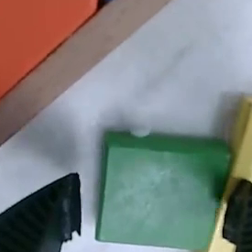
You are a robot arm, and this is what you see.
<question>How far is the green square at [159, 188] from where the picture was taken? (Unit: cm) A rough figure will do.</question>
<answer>approx. 12cm</answer>
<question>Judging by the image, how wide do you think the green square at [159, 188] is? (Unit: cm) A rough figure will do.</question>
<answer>approx. 4cm</answer>
